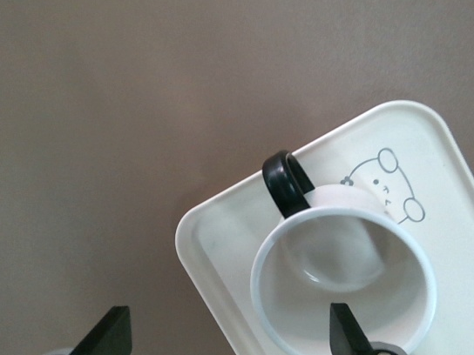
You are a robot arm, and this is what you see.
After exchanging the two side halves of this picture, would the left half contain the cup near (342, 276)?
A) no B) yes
B
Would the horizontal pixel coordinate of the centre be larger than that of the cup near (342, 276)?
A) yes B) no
B
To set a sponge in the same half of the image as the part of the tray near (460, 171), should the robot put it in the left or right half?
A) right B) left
A
